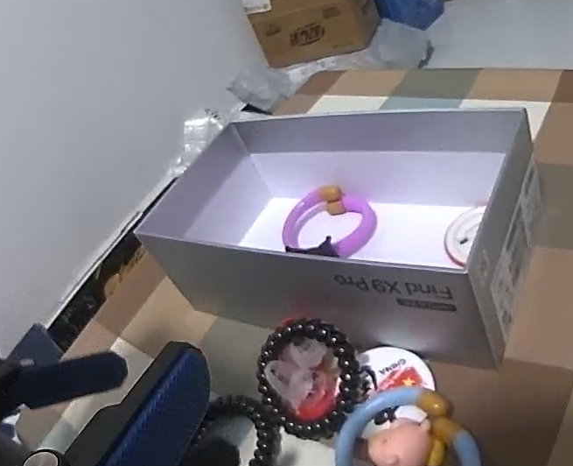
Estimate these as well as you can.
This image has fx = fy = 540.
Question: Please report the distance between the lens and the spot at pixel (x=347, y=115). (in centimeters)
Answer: 27.1 cm

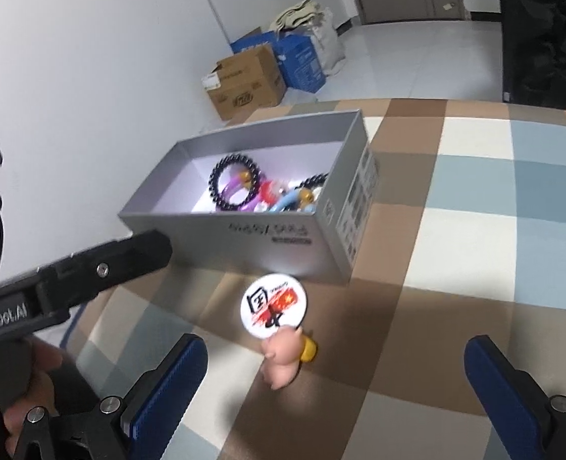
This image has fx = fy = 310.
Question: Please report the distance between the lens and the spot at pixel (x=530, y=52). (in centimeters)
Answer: 27.6 cm

